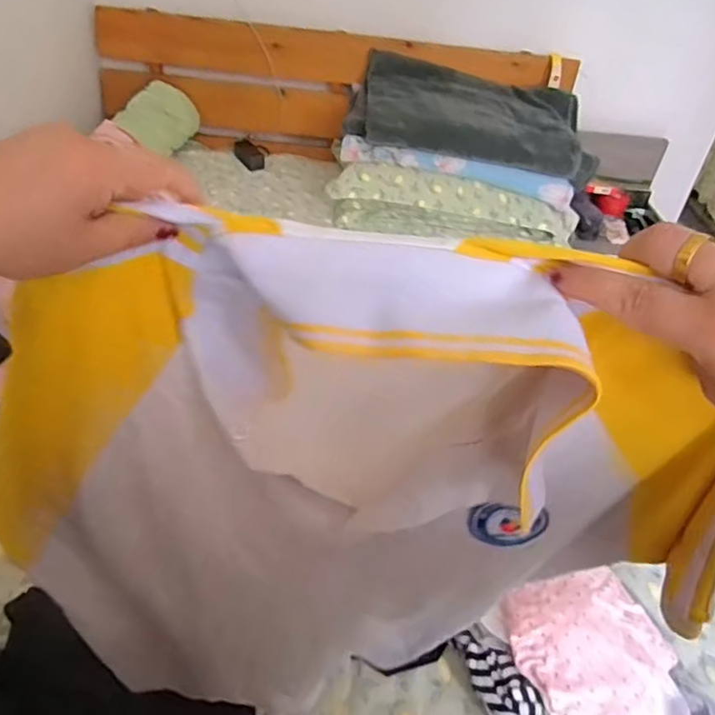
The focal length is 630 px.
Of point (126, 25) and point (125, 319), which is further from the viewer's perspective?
point (126, 25)

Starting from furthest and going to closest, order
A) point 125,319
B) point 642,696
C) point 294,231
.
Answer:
1. point 642,696
2. point 125,319
3. point 294,231

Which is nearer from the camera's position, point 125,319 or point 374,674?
point 125,319

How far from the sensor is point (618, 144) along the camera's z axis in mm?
2062

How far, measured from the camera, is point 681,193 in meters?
2.157

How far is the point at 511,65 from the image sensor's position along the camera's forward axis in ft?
6.097

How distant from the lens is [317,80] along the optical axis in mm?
1909

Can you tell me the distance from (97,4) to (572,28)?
142.7 centimetres

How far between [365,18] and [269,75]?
1.141 feet

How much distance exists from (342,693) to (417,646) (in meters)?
0.242

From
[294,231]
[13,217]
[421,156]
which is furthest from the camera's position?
[421,156]

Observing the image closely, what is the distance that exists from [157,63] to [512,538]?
196.3cm

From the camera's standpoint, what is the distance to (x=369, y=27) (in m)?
1.904

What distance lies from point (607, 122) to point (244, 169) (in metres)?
1.193

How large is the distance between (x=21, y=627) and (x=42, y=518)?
0.528 metres

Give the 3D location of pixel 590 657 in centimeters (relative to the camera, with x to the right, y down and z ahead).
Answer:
(28.9, 37.2, 80.5)

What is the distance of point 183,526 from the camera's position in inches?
15.93

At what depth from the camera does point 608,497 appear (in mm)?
380

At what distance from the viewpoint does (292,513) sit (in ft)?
1.298

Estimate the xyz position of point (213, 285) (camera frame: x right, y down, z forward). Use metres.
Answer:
(-0.081, -0.041, 0.350)

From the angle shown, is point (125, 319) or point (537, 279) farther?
point (125, 319)

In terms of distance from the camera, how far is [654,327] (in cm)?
26.5

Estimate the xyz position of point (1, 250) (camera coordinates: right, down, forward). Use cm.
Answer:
(-16.2, -4.9, 28.2)
